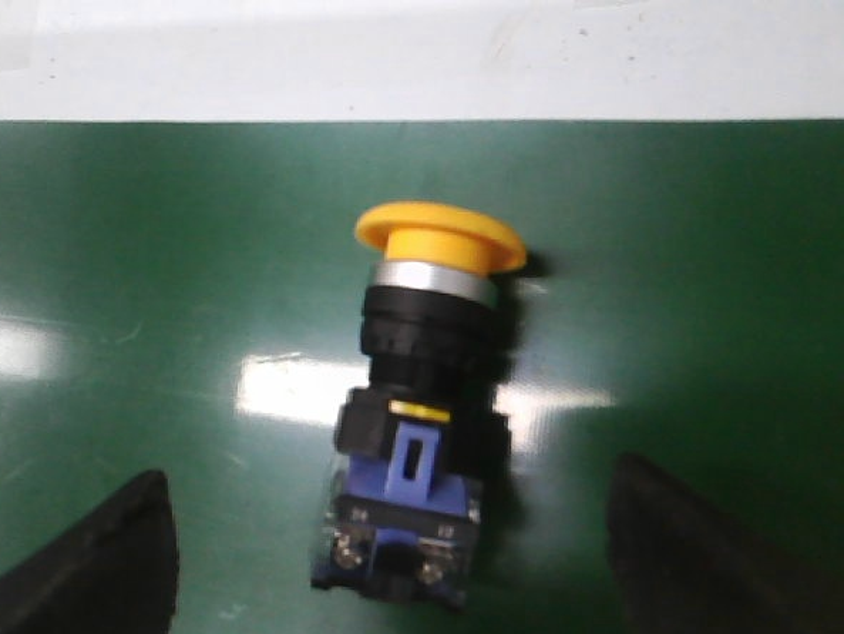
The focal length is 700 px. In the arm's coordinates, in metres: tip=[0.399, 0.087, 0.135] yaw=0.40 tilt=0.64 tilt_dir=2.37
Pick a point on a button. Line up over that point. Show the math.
Button: pixel (424, 413)
Where the gripper would land: (431, 512)
Error right in the image ≈ -0.001 m
Error up in the image ≈ 0.019 m
Image right, in the arm's axes = (cos(yaw), sin(yaw)) = (cos(0.40), sin(0.40)) = (0.921, 0.389)
Image up, in the arm's axes = (-sin(yaw), cos(yaw)) = (-0.389, 0.921)
Move = error right × image right + error up × image up = -0.001 × (0.921, 0.389) + 0.019 × (-0.389, 0.921) = (-0.008, 0.017) m
New position = tip + move = (0.399, 0.087) + (-0.008, 0.017) = (0.391, 0.104) m
Length of the move = √((-0.008)² + 0.017²) = 0.019 m
Lined up to begin with (within 0.02 m)? 0.019 < 0.02, so yes
